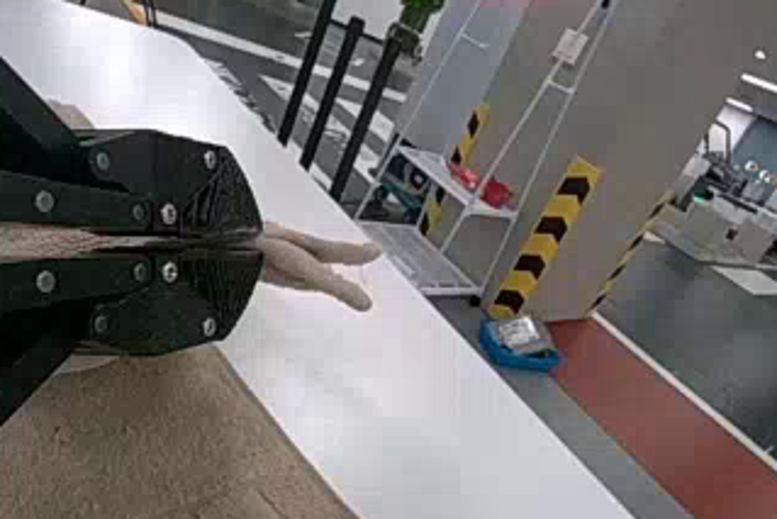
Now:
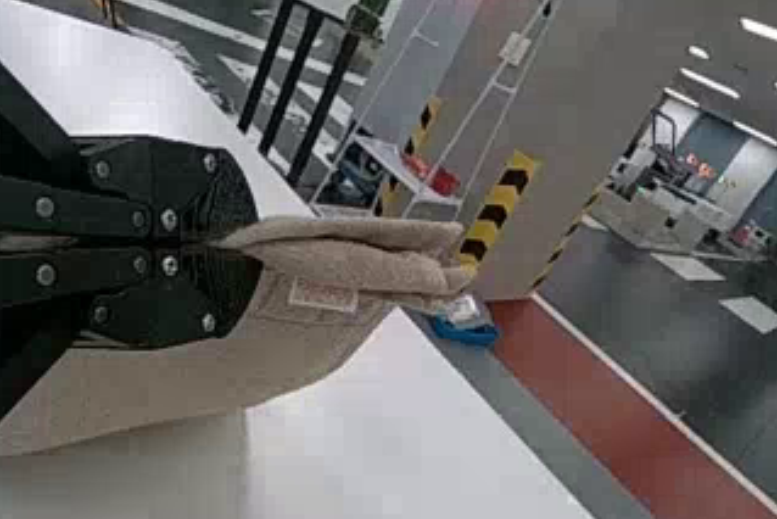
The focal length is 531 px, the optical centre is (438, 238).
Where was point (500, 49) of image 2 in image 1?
[554, 48]
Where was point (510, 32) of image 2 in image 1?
[564, 30]
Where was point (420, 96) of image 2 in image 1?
[466, 102]
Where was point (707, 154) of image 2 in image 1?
[765, 161]
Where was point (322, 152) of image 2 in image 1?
[364, 167]
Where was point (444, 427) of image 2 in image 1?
out of view
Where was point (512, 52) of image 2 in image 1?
[568, 50]
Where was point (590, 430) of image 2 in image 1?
[670, 469]
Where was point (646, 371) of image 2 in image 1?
[723, 398]
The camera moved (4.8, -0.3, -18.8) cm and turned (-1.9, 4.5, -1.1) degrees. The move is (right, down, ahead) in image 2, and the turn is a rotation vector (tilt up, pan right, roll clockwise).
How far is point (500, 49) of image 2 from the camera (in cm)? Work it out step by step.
Match in image 1: (554, 48)
Lens distortion: small
Corrected for the turn = (554, 48) rotated by (1.9, -4.5, 1.1) degrees = (516, 33)
Disparity in x = 516 - 500 = 16 px
Pixels from centre = 516 - 438 = 78 px
Depth = (focal length × move right - pixels from centre × move ahead) / disparity = (531 × 4.8 - 78 × (-18.8)) / 16 = (2548.8 - (-1466.4)) / 16 = 4015.2 / 16 = 250.9 cm
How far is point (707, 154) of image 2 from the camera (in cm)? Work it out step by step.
Match in image 1: (765, 161)
Lens distortion: small
Corrected for the turn = (765, 161) rotated by (1.9, -4.5, 1.1) degrees = (713, 152)
Disparity in x = 713 - 707 = 6 px, too small to triangulate
Depth ≈ 871.9 cm
